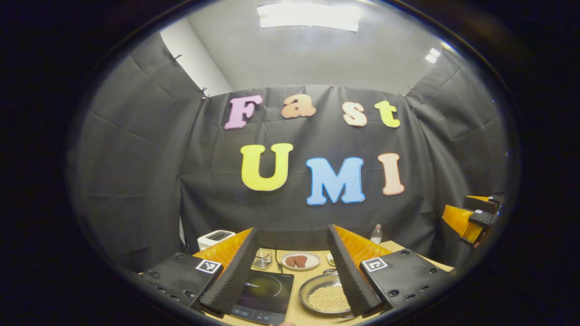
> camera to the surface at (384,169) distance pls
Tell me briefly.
85.0 cm or so.
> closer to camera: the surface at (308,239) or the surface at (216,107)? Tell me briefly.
The surface at (308,239), it seems.
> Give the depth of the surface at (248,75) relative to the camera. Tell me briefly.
242.2 cm or so.
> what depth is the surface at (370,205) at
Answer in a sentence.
I'd say 80.4 cm.
